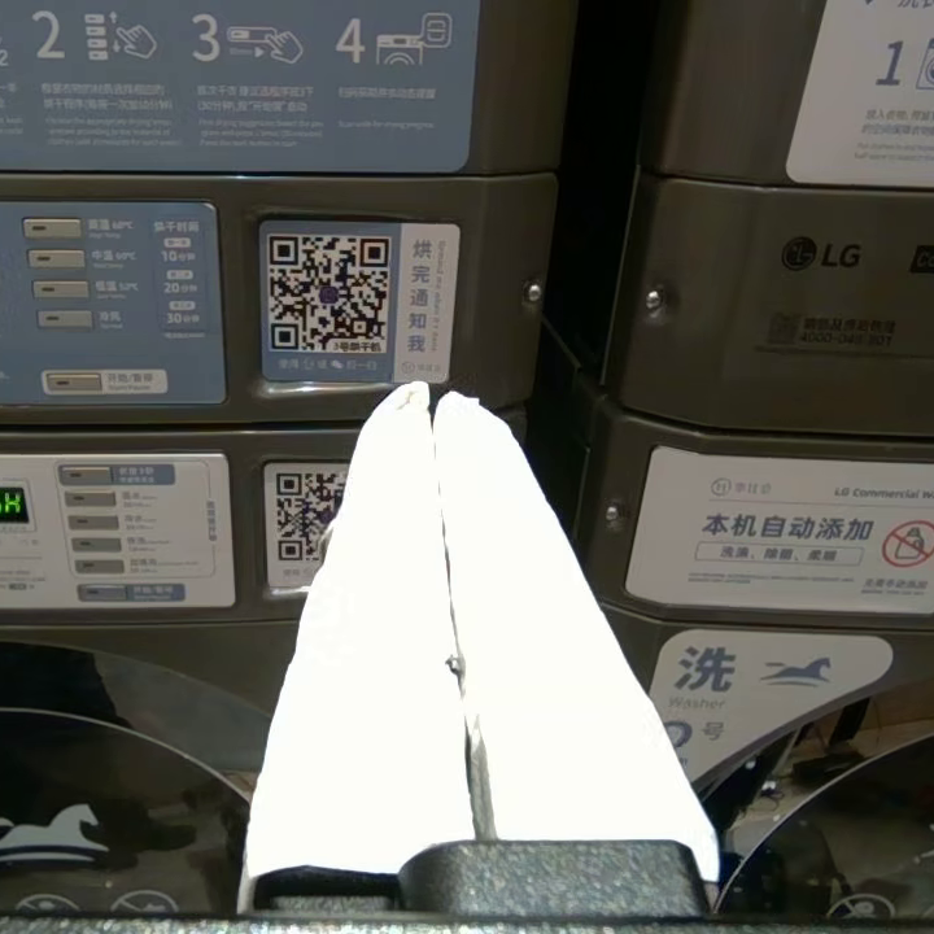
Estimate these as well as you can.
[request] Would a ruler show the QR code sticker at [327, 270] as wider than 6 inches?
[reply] No
